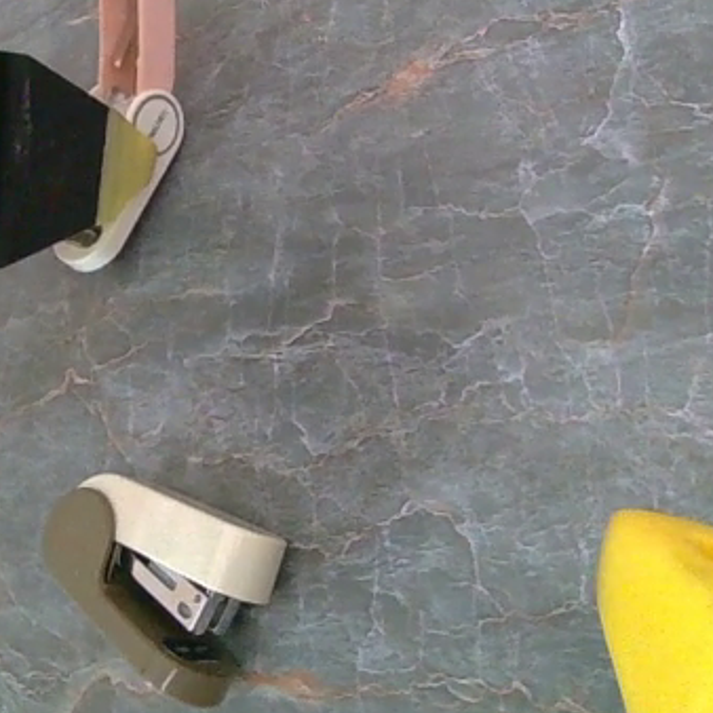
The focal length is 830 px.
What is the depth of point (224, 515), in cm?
21.2
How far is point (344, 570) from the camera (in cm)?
20.2
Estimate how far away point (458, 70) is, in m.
0.238
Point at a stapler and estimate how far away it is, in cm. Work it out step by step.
Location: (155, 564)
Opposite edges: (119, 649), (185, 498)
Apparent size = √((185 − 119)² + (649 − 498)²) = 165 px
Physical size ≈ 3.8 cm
Distance from the camera = focal length × physical size ÷ apparent size = 830 × 3.8 ÷ 165 = 19.1 cm
